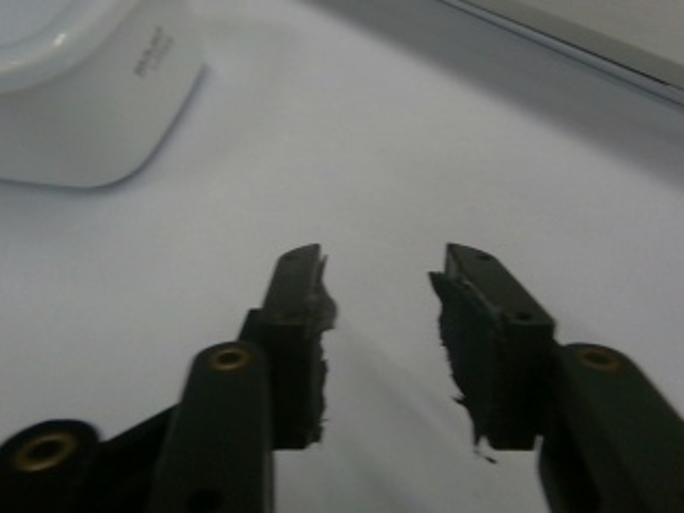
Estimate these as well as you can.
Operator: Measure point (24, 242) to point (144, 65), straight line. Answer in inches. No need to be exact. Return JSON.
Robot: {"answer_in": 3}
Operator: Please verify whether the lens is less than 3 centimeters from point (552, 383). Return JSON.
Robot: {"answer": false}
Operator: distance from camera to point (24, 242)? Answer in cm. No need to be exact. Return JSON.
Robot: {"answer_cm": 19}
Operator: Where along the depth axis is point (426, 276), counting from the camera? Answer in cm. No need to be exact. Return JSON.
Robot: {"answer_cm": 17}
